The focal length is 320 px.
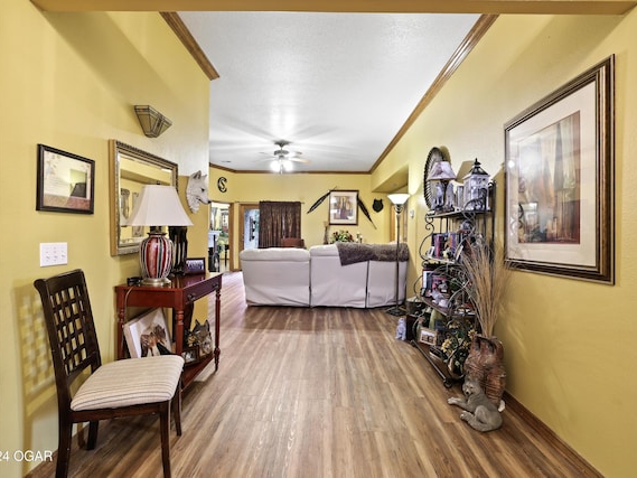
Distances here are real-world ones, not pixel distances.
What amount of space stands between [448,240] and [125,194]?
2462 millimetres

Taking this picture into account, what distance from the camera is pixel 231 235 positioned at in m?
8.69

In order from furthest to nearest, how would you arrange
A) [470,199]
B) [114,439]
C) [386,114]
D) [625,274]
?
[386,114] > [470,199] > [114,439] > [625,274]

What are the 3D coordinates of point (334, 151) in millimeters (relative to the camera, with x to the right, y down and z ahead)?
(325, -1762, 6447)

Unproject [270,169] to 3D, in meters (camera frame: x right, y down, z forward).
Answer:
(-1.24, -1.81, 8.36)

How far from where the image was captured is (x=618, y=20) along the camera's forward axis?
138 cm

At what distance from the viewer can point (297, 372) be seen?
269cm

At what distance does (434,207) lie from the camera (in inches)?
115

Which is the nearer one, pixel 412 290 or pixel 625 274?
pixel 625 274

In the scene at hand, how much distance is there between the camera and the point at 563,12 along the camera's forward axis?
4.68 feet

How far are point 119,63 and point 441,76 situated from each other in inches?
113

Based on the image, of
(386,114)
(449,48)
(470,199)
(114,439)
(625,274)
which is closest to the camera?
(625,274)

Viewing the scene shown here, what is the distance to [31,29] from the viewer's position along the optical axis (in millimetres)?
1453

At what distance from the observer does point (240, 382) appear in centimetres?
252

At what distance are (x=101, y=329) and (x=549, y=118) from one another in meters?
2.85

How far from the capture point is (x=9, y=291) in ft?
4.55

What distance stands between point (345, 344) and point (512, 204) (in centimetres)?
211

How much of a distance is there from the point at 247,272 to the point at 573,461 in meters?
4.05

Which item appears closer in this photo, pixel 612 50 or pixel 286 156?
pixel 612 50

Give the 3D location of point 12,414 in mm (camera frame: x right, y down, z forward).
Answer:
(-1305, 752, 1405)

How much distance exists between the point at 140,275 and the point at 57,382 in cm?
97

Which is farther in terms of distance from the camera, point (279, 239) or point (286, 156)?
point (279, 239)

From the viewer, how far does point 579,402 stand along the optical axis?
1.58 metres
